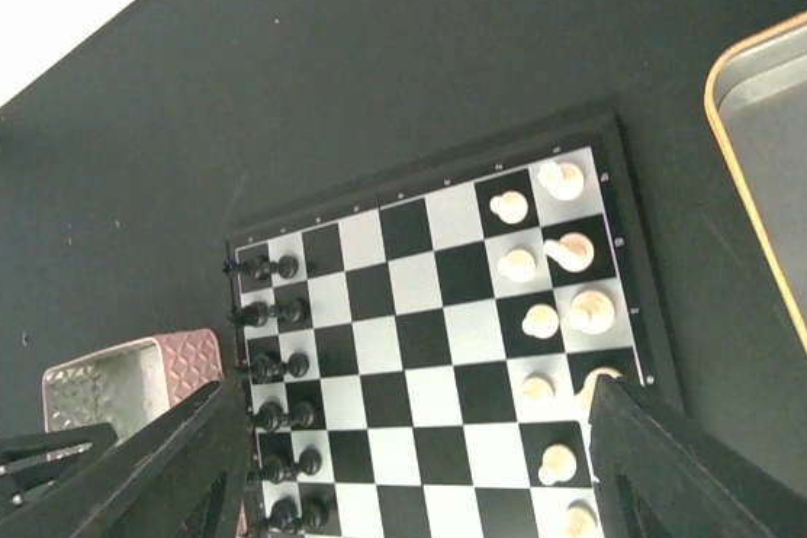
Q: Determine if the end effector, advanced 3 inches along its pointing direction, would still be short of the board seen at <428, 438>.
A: Yes.
